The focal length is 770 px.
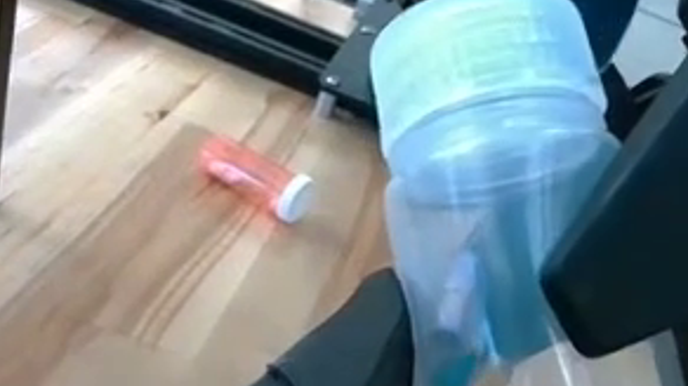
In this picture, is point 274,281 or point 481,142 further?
point 274,281

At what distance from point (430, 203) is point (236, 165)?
1.137ft

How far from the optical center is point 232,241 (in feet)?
1.333

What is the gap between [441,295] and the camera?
0.319 feet

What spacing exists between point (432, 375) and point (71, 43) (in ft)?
1.563

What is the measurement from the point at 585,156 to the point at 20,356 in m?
0.279

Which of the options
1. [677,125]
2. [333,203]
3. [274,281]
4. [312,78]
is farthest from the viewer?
[312,78]

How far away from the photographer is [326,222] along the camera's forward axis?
440 mm

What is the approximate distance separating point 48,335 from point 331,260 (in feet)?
0.459

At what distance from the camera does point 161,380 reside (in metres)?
0.327

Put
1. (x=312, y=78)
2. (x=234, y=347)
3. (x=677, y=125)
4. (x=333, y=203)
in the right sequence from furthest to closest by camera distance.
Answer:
(x=312, y=78) > (x=333, y=203) > (x=234, y=347) > (x=677, y=125)

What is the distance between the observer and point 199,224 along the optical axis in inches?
16.15

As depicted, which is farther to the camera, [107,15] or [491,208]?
[107,15]

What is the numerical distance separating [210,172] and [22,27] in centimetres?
17.3

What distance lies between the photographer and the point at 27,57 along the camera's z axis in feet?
1.615

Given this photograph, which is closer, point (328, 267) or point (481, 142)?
point (481, 142)

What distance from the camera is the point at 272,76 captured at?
55.6 centimetres

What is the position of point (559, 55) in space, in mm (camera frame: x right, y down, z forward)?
(31, -20, 105)

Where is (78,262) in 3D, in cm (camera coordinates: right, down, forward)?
(-11.5, 3.1, 36.7)

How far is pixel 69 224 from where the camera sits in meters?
0.386

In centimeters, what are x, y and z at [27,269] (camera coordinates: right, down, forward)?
(-13.3, 3.3, 35.7)

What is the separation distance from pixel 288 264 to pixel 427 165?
0.307 meters

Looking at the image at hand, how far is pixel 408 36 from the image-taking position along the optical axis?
0.367 ft
